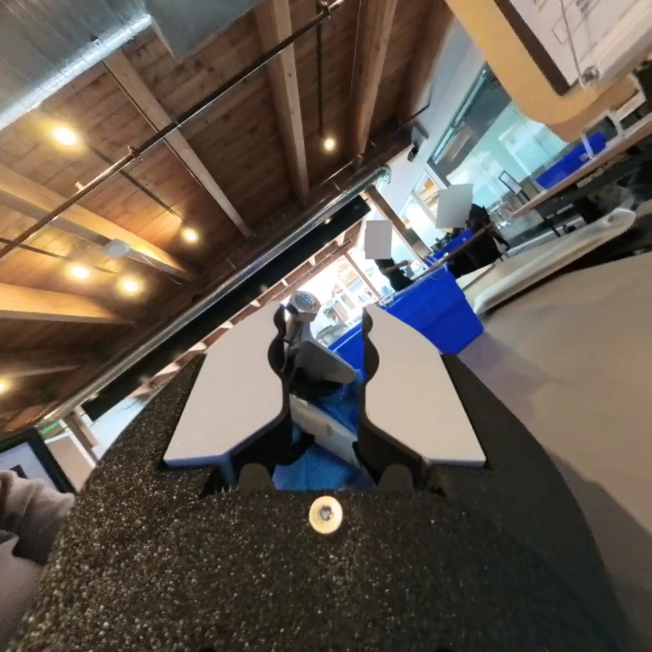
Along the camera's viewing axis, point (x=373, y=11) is 281.7 cm out.
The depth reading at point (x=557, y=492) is 5.5 cm.
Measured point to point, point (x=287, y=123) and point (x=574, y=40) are 380.2 cm apart.
